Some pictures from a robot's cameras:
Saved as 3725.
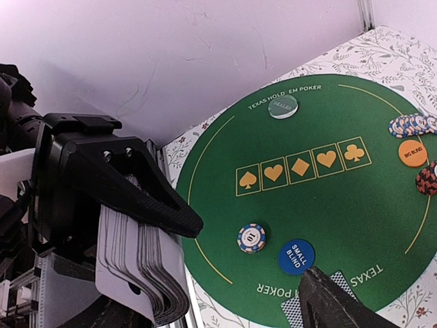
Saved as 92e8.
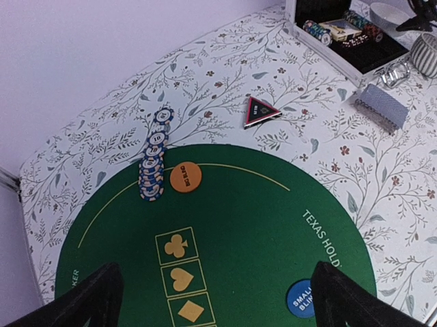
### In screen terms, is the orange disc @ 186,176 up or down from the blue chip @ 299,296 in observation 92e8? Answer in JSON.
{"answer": "up"}

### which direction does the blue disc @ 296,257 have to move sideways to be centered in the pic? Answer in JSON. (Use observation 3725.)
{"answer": "left"}

